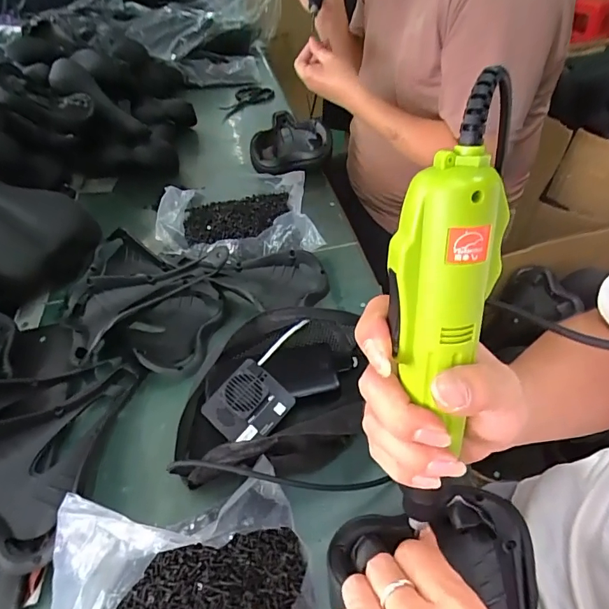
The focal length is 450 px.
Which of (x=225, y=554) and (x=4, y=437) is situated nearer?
(x=225, y=554)

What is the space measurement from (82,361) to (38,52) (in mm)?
868

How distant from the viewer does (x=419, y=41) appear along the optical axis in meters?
0.742

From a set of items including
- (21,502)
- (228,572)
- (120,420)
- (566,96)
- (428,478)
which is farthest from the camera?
(566,96)

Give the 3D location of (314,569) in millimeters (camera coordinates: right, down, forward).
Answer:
(9, 237, 404)

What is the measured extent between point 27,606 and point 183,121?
1013mm

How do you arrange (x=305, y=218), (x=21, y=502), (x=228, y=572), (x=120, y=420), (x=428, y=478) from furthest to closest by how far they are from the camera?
(x=305, y=218) → (x=120, y=420) → (x=21, y=502) → (x=228, y=572) → (x=428, y=478)

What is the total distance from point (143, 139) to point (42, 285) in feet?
1.229

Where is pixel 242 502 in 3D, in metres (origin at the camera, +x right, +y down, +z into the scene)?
(-0.060, 0.191, 0.434)

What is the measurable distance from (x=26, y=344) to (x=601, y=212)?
47.70 inches

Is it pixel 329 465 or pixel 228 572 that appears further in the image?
pixel 329 465

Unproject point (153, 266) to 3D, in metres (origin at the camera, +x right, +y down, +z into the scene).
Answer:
(-0.232, -0.058, 0.688)

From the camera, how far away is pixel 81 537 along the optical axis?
392 millimetres

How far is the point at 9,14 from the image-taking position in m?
1.205

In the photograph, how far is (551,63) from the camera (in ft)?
2.343

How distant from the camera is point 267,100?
119.2cm

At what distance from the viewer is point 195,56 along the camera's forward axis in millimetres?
1307

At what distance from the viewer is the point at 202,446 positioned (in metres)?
0.490

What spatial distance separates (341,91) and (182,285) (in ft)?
1.370

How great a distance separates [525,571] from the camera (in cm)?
33.5

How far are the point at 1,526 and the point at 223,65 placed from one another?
1282mm

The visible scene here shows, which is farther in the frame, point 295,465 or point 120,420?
point 120,420

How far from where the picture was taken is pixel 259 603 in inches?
14.83
